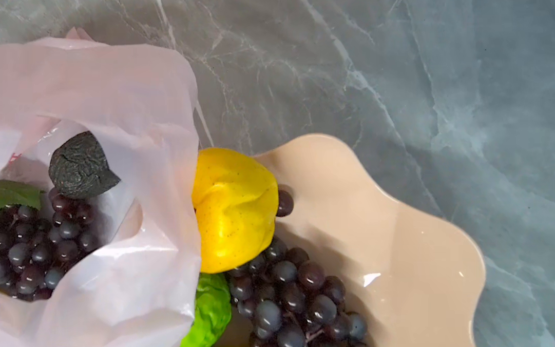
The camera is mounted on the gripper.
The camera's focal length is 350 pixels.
(1) How far is point x=274, y=53 from me, looking through this camera?
Solution: 31.6 cm
(2) what is distance of point x=433, y=307 to the camera
Solution: 24.6 cm
(3) is the camera less than 19 cm away from point x=420, y=284
Solution: No
(4) Which is at a greater distance from the camera, point x=79, y=163 or point x=406, y=165?
Solution: Point x=406, y=165
(5) Please report the distance between the lens and point x=342, y=101.
Solution: 30.9 cm
(6) In this picture, how far from the camera is point x=417, y=172?
Solution: 30.0 cm
